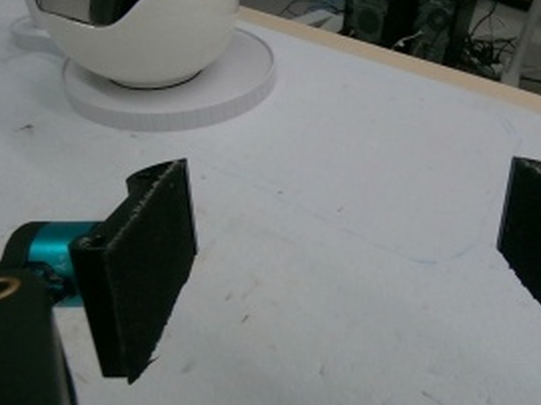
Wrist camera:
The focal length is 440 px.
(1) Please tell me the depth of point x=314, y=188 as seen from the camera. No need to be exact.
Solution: 26 centimeters
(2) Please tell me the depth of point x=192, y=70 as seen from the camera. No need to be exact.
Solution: 32 centimeters
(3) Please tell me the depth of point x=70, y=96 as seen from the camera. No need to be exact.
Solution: 33 centimeters
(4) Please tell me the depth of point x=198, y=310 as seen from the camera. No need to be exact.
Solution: 20 centimeters
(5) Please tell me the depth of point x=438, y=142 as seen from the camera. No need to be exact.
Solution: 30 centimeters
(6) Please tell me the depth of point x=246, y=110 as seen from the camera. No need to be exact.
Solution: 33 centimeters
